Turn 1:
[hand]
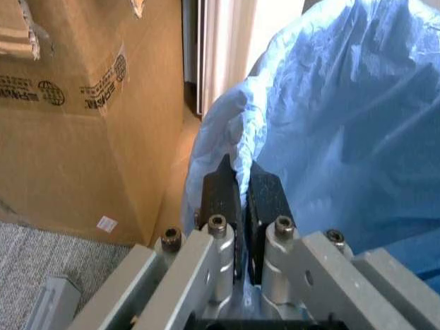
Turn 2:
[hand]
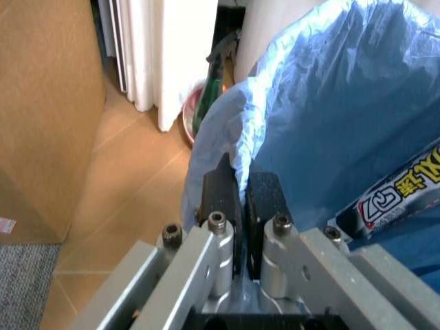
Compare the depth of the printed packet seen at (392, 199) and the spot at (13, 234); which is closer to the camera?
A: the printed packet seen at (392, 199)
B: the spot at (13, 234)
A: the printed packet seen at (392, 199)
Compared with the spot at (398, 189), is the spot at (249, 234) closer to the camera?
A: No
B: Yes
B: Yes
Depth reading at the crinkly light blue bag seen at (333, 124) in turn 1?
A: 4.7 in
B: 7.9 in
B: 7.9 in
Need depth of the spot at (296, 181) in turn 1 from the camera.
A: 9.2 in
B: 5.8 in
A: 9.2 in
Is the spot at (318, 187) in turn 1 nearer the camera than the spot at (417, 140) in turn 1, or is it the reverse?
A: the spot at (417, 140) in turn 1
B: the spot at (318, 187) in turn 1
A: the spot at (417, 140) in turn 1
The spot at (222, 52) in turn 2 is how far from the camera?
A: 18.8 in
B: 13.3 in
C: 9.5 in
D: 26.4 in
A: 18.8 in
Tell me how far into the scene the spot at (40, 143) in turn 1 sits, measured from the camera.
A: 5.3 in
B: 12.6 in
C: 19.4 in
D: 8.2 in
B: 12.6 in
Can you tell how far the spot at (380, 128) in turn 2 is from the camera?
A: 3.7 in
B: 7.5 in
B: 7.5 in
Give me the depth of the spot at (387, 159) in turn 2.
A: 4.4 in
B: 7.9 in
B: 7.9 in
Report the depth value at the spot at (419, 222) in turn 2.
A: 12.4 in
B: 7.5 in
B: 7.5 in
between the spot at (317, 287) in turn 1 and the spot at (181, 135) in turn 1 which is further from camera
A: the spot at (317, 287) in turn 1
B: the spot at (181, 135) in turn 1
B: the spot at (181, 135) in turn 1
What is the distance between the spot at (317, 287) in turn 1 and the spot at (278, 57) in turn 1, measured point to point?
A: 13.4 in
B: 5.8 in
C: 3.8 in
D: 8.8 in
C: 3.8 in
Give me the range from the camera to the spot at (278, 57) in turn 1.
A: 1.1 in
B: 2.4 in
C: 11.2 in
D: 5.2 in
D: 5.2 in
